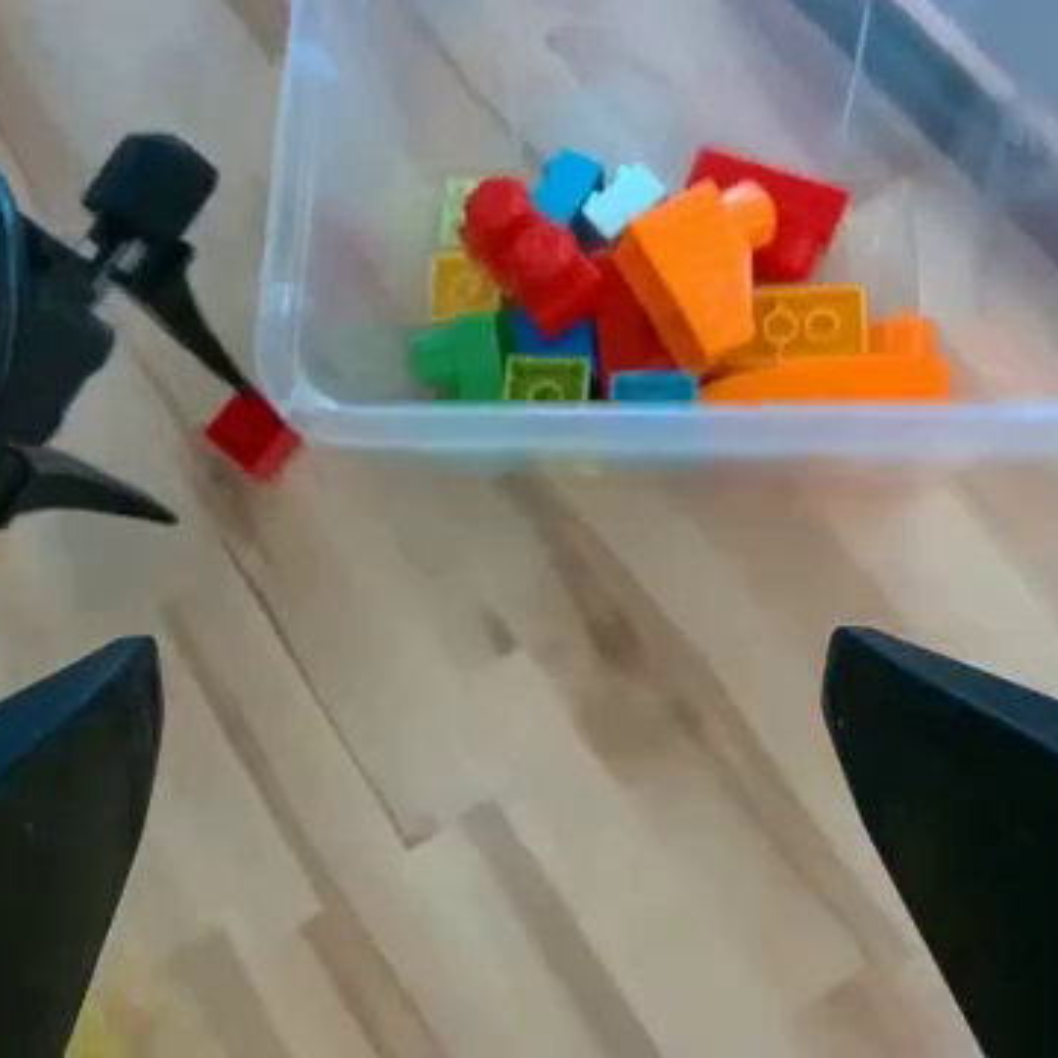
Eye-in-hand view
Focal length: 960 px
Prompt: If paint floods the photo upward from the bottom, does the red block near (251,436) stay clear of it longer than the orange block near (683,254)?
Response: No

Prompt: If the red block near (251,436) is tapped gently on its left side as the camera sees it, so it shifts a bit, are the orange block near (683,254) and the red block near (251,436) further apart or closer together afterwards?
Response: Closer together

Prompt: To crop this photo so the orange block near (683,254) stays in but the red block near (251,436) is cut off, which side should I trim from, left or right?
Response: Left

